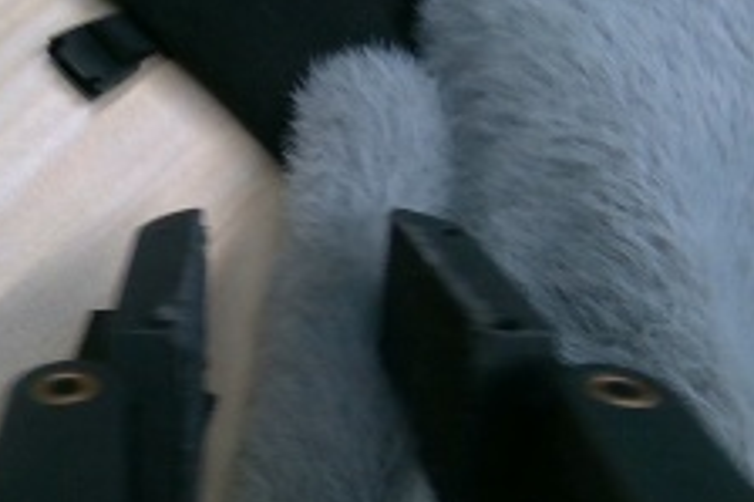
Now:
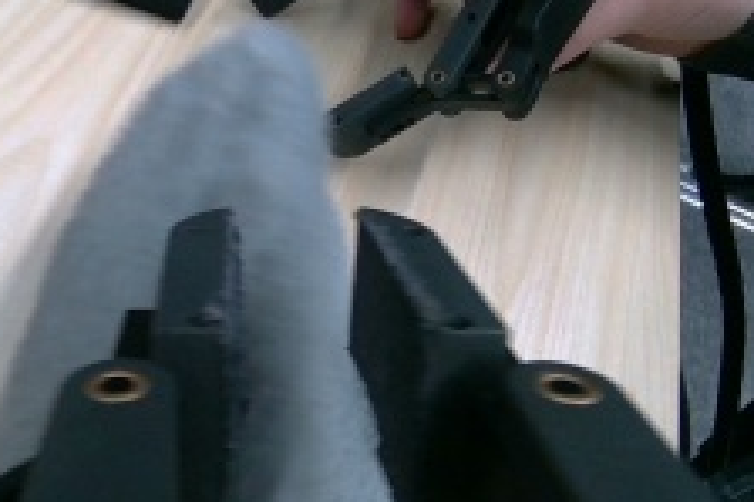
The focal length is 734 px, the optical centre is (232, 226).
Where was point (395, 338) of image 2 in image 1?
on the gripper
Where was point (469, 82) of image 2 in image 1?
moved
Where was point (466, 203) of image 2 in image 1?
out of view
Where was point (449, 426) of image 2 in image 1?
on the gripper
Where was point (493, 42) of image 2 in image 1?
moved
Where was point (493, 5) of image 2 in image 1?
out of view
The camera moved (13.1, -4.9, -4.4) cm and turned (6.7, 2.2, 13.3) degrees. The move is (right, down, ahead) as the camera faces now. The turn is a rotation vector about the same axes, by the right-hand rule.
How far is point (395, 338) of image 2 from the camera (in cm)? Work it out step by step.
Same point in image 1: it moves with the camera, so can't triangulate
Depth ~ 8.8 cm
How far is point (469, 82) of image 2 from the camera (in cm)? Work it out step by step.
Same point in image 1: it moved, so can't triangulate
Depth ~ 24.2 cm
